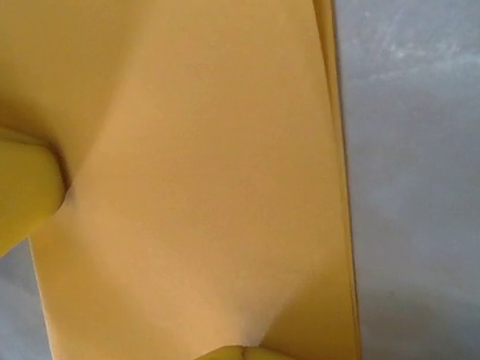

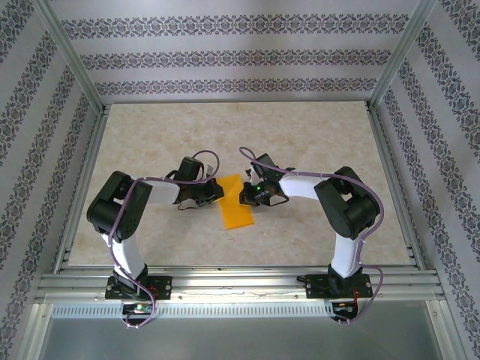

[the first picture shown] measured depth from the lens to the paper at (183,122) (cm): 8.7
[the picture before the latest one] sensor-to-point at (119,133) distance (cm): 9.8
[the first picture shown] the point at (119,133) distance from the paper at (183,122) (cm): 1.9
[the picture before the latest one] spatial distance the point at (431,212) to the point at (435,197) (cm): 0.2
